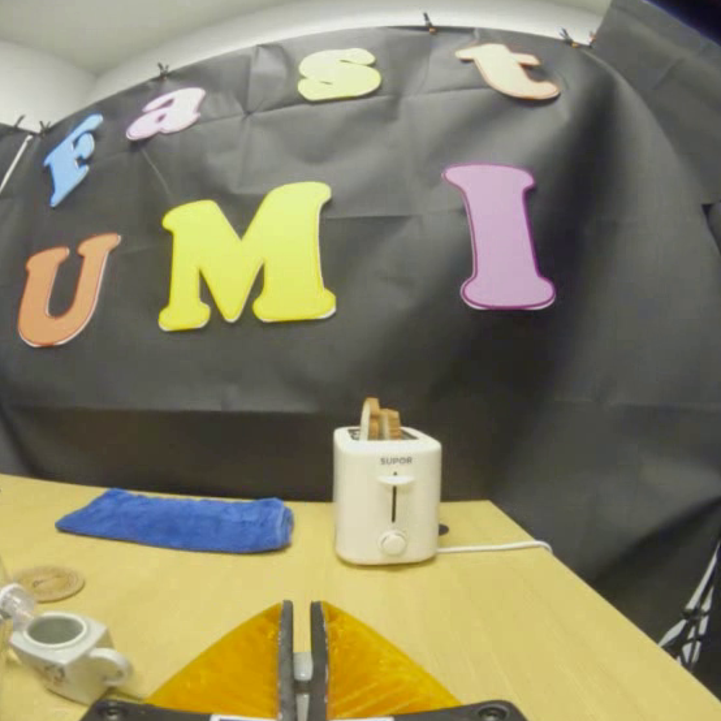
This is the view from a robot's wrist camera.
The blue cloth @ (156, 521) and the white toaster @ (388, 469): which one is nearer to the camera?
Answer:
the white toaster
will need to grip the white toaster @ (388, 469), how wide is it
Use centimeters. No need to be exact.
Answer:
~12 cm
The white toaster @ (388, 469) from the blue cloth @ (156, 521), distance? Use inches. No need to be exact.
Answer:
~14 in
